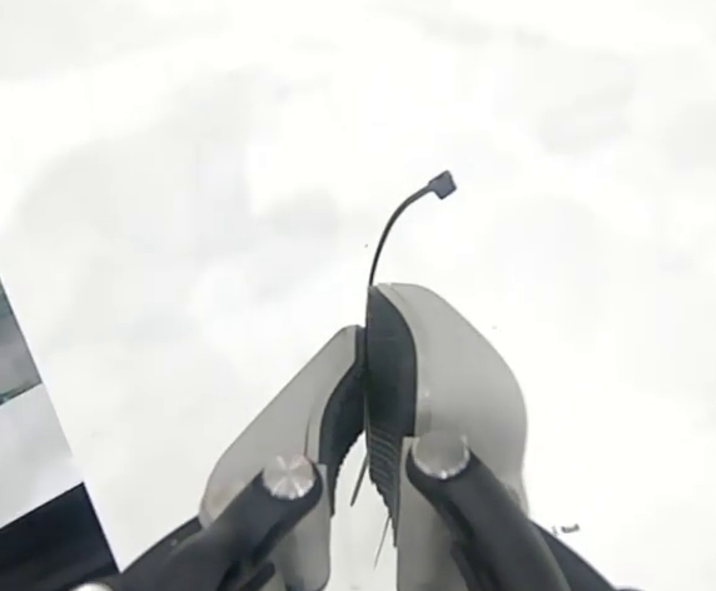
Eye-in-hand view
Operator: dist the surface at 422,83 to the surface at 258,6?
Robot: 11.0 centimeters.
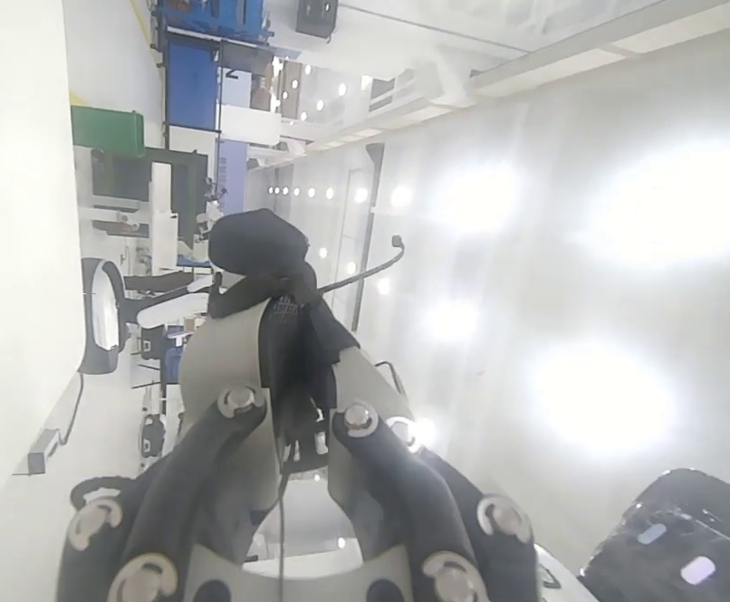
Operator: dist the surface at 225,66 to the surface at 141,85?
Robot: 135.4 centimeters.
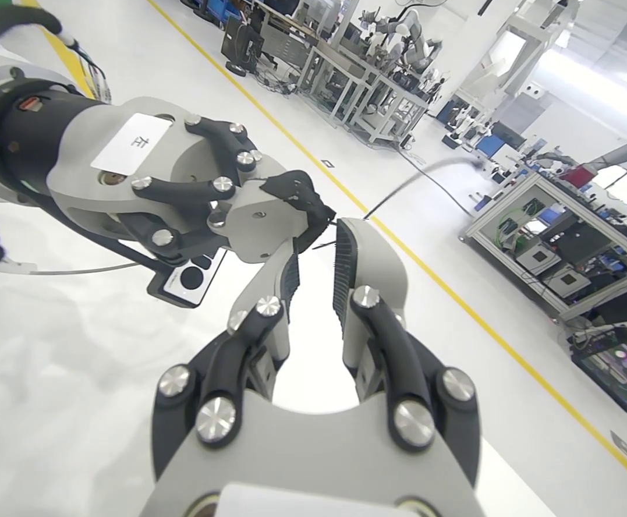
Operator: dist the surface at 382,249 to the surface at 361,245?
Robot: 0.8 centimeters.
